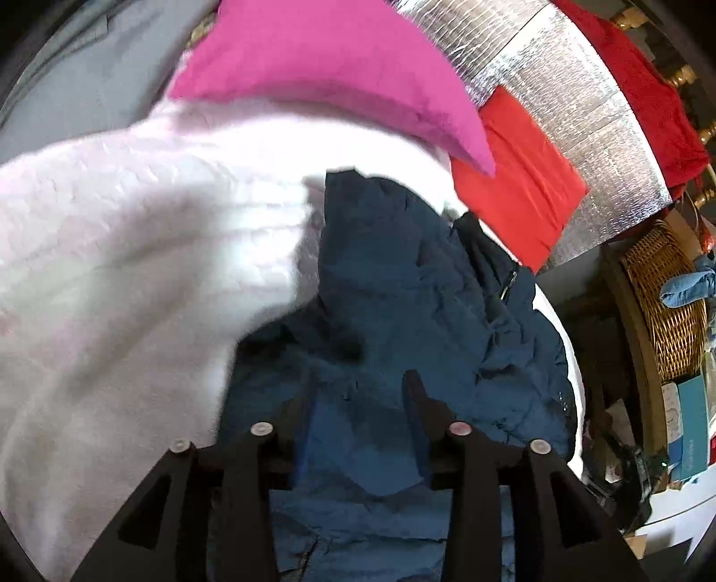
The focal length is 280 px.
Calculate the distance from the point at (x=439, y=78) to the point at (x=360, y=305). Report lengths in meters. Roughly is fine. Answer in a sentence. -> From the point at (x=439, y=78) to the point at (x=360, y=305) it is 0.31 meters.
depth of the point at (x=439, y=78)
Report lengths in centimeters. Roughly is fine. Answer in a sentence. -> Seen from the camera, the point at (x=439, y=78) lies at a depth of 25 centimeters.
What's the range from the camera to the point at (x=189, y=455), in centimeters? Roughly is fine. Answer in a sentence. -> Looking through the camera, the point at (x=189, y=455) is about 6 centimeters away.
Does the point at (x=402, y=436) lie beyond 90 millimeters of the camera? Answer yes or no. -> Yes
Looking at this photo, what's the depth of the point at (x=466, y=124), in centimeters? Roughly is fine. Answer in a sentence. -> Seen from the camera, the point at (x=466, y=124) lies at a depth of 30 centimeters.
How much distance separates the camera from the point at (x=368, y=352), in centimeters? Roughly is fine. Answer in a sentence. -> The depth of the point at (x=368, y=352) is 19 centimeters.
